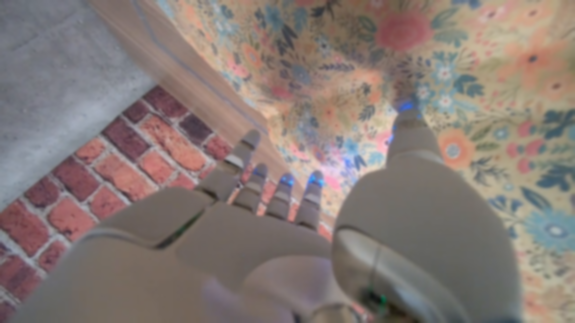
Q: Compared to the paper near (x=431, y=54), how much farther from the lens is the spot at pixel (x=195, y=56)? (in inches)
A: 8.1in
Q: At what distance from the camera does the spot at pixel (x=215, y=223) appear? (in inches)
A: 2.7in
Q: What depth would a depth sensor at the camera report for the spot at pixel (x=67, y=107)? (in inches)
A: 20.2in
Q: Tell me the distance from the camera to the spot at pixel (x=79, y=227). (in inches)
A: 18.7in
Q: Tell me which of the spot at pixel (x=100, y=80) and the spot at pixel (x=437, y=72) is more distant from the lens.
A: the spot at pixel (x=100, y=80)
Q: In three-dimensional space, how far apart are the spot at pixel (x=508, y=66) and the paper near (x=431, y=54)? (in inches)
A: 1.1in
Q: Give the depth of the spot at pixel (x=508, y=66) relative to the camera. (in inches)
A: 3.2in
